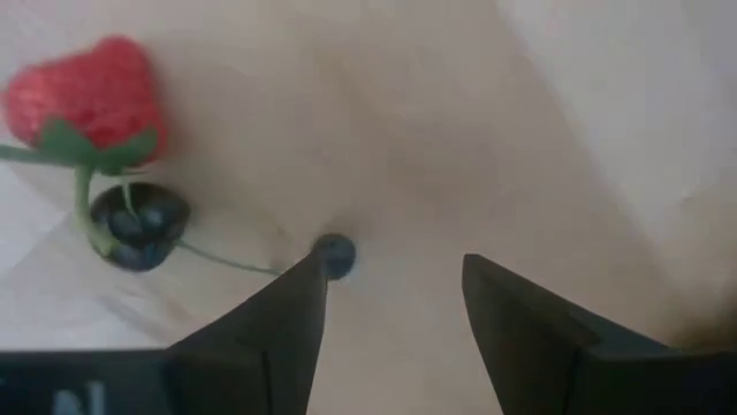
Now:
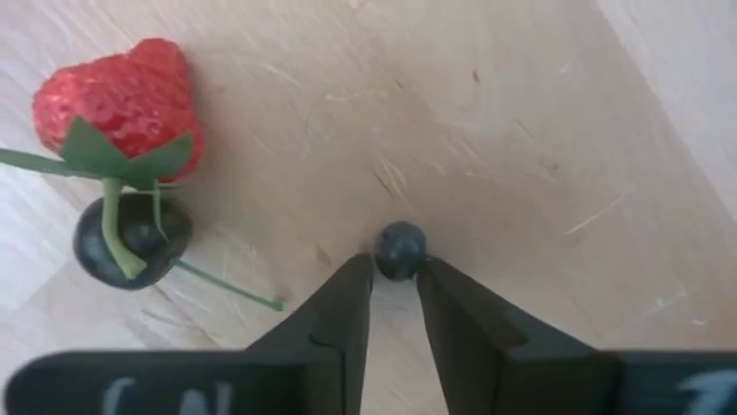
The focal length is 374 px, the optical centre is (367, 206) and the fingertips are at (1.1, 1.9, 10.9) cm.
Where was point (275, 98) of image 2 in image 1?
[229, 89]
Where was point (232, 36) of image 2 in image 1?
[187, 33]
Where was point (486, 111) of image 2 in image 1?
[412, 98]
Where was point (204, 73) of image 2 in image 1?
[165, 66]
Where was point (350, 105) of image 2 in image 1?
[296, 94]
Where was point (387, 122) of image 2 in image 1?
[329, 110]
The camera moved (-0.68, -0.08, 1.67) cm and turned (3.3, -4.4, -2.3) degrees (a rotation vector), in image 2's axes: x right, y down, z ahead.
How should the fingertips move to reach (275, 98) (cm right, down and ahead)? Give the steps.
In image 1: (229, 89)
Lens distortion: small
Without the rotation = (229, 89) rotated by (-3.3, 4.4, 2.3) degrees = (267, 110)
Disparity in y = 110 - 98 = 12 px
Pixels from centre = 110 - 206 = -96 px
Depth = (focal length · move down - pixels from centre · move ahead) / disparity = (374 · (-0.08) - (-96) · 1.67) / 12 = (-29.92 - (-160.32)) / 12 = 130.4 / 12 = 10.9 cm
Right of the camera = (x - centre x) · depth / focal length = (275 - 367) · 10.9 / 374 = -2.7 cm
Down from the camera = (y - centre y) · depth / focal length = (98 - 206) · 10.9 / 374 = -3.1 cm
From the fingertips = (right, down, depth) - fingertips = (-2.7, -3.1, 10.9) - (1.1, 1.9, 10.9) = (-3.8, -5.0, 0.0) cm
Between the fingers? no
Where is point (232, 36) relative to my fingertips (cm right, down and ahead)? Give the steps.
In image 1: (187, 33)
Lens distortion: small
Without the rotation = (187, 33) rotated by (-3.3, 4.4, 2.3) degrees = (231, 57)
Disparity in y = 57 - 36 = 21 px
Pixels from centre = 57 - 206 = -149 px
Depth = (focal length · move down - pixels from centre · move ahead) / disparity = (374 · (-0.08) - (-149) · 1.67) / 21 = (-29.92 - (-248.83)) / 21 = 218.91 / 21 = 10.4 cm
Right of the camera = (x - centre x) · depth / focal length = (232 - 367) · 10.4 / 374 = -3.8 cm
Down from the camera = (y - centre y) · depth / focal length = (36 - 206) · 10.4 / 374 = -4.7 cm
From the fingertips = (right, down, depth) - fingertips = (-3.8, -4.7, 10.4) - (1.1, 1.9, 10.9) = (-4.9, -6.6, -0.5) cm
Between the fingers? no
